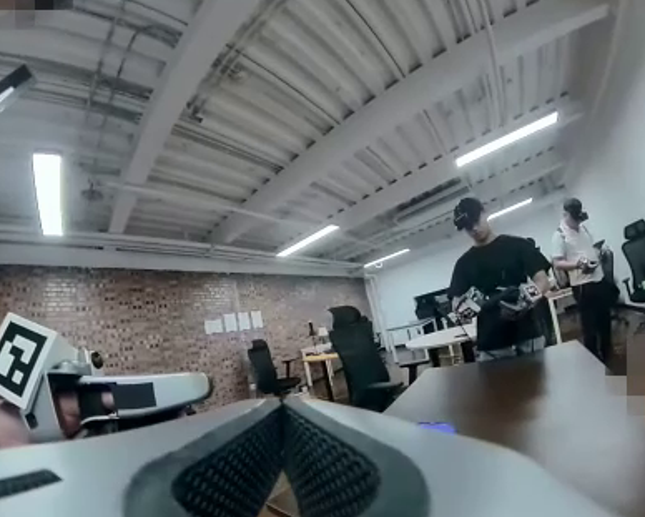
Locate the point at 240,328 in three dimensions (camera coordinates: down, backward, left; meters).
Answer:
(1.192, -3.989, 1.382)

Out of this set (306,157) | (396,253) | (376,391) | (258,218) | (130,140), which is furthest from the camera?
(396,253)

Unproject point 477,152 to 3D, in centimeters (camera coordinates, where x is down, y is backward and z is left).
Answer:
(-108.6, -235.6, -161.2)

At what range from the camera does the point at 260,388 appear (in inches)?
133.14

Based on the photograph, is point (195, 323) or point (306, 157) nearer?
point (306, 157)

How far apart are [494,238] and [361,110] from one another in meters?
1.701

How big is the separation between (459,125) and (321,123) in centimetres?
177.4

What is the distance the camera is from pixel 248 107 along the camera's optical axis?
1.959m

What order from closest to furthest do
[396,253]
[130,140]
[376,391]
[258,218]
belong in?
[376,391] < [130,140] < [258,218] < [396,253]

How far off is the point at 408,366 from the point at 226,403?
291.8 centimetres

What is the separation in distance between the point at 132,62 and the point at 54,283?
270.1 centimetres

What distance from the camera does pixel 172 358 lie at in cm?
290.6

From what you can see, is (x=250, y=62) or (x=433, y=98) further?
(x=433, y=98)

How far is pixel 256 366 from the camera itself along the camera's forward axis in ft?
11.431

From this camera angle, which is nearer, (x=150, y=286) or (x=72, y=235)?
(x=72, y=235)

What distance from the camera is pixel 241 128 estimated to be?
7.113ft

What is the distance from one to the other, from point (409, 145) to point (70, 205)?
4274 millimetres

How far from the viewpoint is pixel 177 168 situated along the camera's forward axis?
2.342m

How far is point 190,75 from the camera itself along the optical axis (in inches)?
46.51

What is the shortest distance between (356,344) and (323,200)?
104.39 inches

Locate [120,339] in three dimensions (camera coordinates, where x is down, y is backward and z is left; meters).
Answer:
(1.026, -2.441, 2.529)

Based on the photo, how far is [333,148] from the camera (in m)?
2.459

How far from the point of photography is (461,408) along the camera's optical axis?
73.7 centimetres
